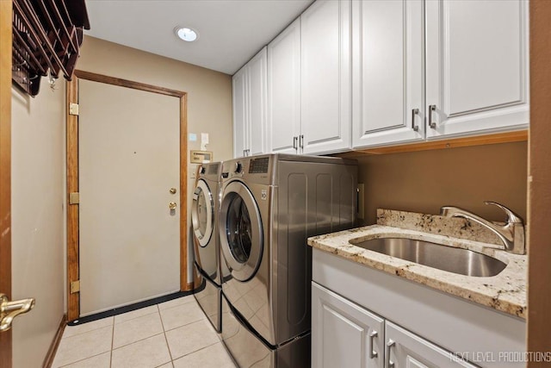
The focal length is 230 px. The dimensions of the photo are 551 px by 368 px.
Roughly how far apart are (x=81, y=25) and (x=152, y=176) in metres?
1.36

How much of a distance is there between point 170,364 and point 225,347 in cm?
37

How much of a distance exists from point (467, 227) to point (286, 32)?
5.87ft

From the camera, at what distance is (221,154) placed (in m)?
2.71

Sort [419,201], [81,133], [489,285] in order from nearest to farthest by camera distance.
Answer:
[489,285] < [419,201] < [81,133]

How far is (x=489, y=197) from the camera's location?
45.7 inches

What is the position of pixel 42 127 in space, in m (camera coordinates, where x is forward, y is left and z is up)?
(1.42, 1.42, 0.34)

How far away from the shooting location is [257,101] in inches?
86.7

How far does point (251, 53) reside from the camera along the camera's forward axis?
7.41 ft

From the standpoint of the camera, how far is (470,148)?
4.00ft

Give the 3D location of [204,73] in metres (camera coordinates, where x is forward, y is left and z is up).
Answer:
(2.59, 0.79, 1.22)

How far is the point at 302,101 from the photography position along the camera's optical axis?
5.55 ft

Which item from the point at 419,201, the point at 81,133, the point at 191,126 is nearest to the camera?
the point at 419,201

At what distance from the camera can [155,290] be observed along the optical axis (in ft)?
7.75

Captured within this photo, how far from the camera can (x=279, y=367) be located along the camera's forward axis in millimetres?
1220

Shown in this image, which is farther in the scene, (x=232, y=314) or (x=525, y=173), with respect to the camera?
(x=232, y=314)

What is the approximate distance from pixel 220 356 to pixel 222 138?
2.05m

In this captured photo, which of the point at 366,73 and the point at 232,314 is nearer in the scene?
the point at 366,73

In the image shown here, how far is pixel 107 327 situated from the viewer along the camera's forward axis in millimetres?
1921

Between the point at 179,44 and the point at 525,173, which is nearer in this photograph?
the point at 525,173

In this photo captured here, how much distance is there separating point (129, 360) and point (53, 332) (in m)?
0.61

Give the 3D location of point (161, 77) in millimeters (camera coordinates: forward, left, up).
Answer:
(2367, 1154, 1080)

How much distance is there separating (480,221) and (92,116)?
285 centimetres
